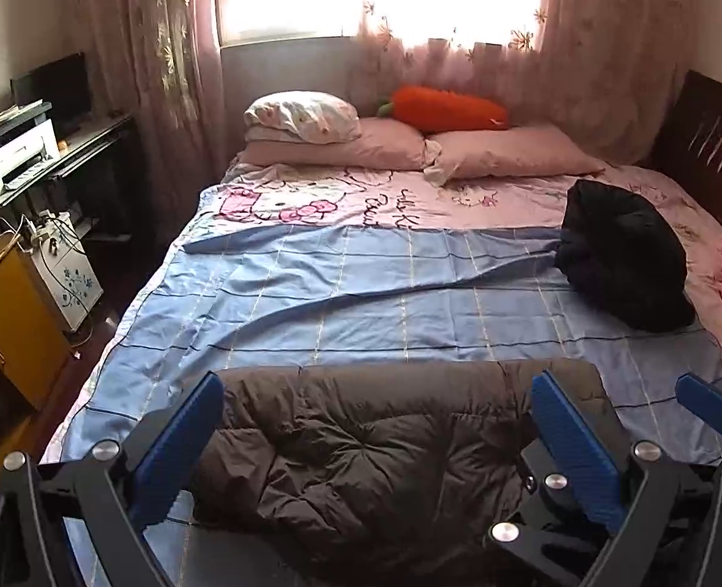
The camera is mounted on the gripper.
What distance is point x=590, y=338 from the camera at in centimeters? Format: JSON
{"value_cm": 65.8}

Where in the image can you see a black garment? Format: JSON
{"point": [623, 259]}

